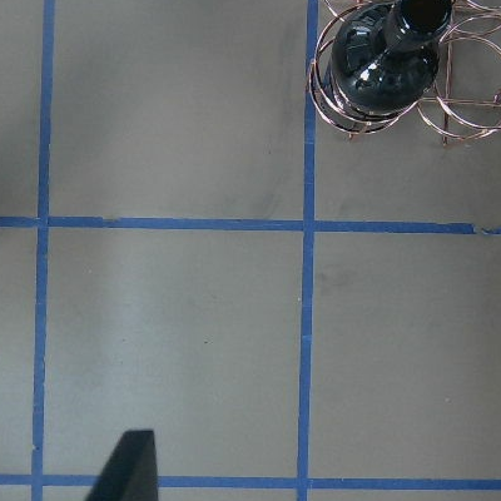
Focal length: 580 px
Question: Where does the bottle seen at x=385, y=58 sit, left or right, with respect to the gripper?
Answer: Right

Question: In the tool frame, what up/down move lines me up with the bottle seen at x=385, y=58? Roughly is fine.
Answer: 14 cm up

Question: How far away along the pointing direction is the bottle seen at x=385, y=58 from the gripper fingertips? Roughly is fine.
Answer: Approx. 20 cm

